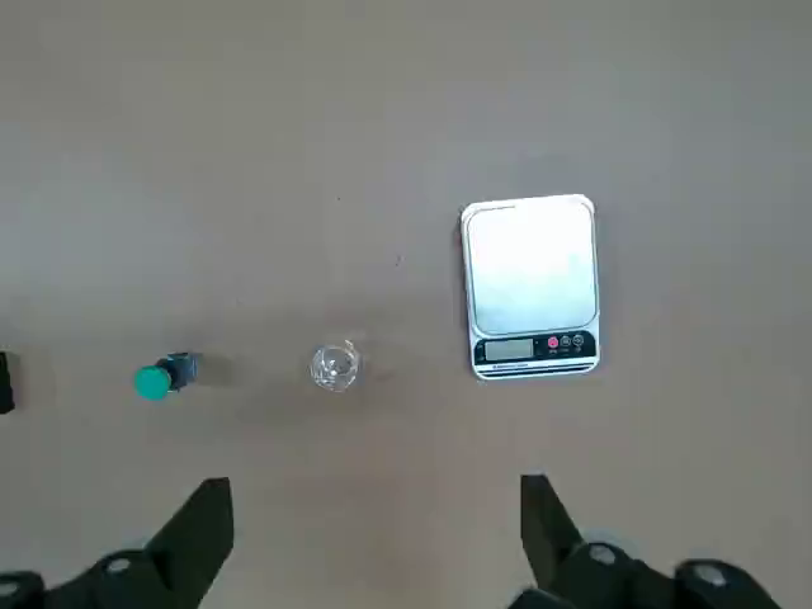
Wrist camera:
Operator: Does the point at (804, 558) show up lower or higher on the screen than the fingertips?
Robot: Lower.
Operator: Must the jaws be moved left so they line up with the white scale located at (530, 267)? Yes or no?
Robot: No.
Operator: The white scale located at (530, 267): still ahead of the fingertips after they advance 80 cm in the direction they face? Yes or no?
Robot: No.
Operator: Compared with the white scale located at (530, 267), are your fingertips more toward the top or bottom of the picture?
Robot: Bottom.
